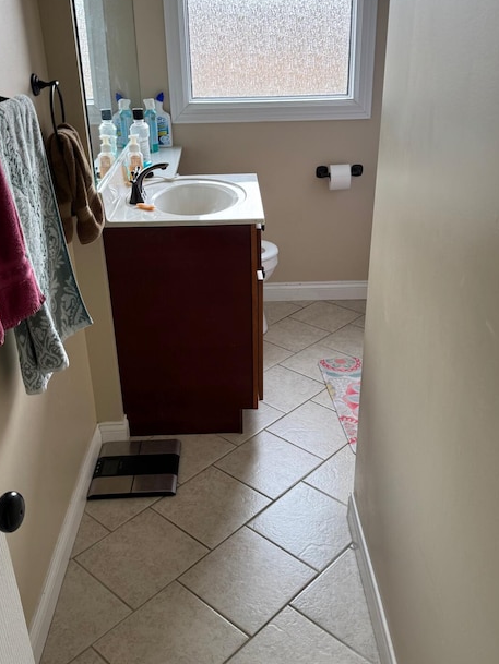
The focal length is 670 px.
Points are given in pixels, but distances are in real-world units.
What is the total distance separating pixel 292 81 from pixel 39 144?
6.68ft

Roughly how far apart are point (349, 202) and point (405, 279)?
2.28 metres

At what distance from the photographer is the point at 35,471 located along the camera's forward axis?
1.82 metres

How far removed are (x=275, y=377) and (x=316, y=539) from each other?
3.49ft

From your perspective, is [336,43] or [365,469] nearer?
[365,469]

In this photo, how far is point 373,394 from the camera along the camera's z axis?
6.01ft

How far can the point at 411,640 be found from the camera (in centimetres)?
150

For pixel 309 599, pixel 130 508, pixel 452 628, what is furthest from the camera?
pixel 130 508

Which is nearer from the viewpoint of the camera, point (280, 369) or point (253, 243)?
point (253, 243)

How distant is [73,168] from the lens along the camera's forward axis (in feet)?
6.19

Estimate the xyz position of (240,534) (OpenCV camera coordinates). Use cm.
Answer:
(-3, 66, 220)

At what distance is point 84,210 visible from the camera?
1953mm

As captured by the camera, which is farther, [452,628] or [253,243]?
[253,243]

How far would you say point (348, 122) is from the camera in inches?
138

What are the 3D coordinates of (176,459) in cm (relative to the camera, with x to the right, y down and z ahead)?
(-28, 48, 253)

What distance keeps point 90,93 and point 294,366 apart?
1.54 m

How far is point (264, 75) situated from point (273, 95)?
104mm

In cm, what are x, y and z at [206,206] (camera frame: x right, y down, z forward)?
(-18, -52, 282)

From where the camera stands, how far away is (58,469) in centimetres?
205

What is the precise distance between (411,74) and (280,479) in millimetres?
1521

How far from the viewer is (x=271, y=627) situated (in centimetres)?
186

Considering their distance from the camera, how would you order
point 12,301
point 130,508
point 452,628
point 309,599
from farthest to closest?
point 130,508 > point 309,599 > point 12,301 > point 452,628

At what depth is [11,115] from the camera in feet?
5.03
